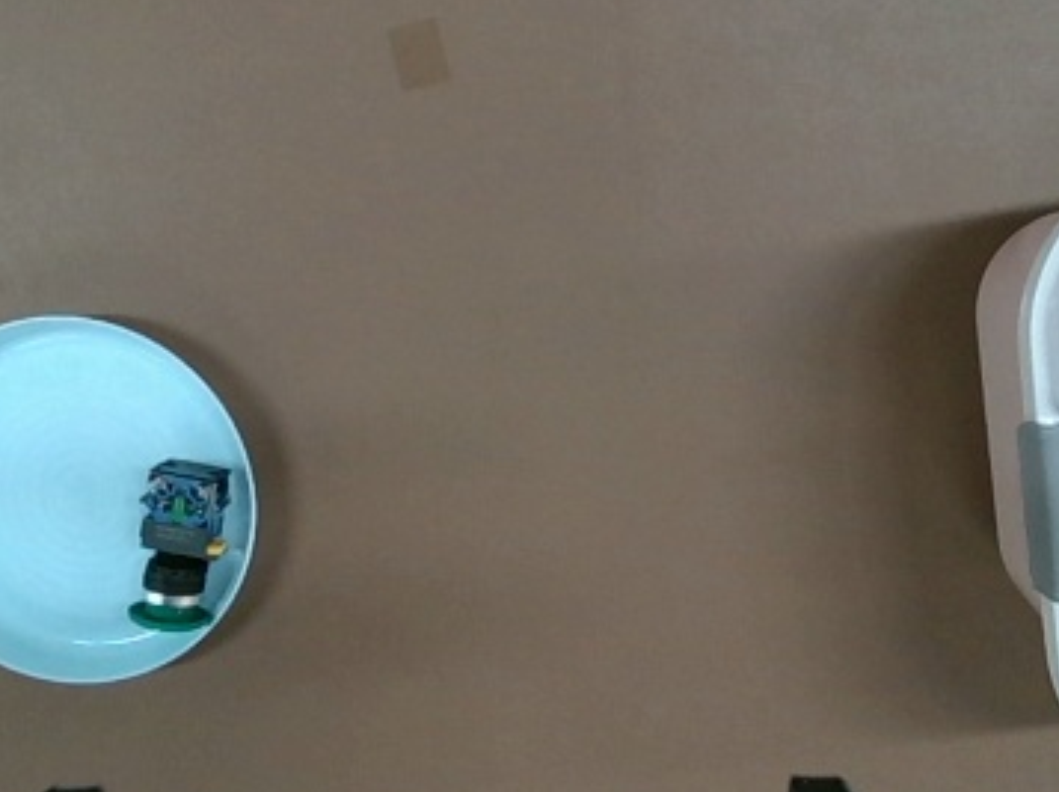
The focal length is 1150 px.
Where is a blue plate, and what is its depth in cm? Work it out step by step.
Pixel: (34, 431)
Opposite edges: (71, 318), (71, 680)
Apparent span = 680 − 318 = 362 px
True span ≈ 18.2 cm
Distance = focal length × true span / apparent span = 1150 × 18.2 / 362 = 57.8 cm
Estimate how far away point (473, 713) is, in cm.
58.6
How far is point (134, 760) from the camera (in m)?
0.598
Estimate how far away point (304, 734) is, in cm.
59.2
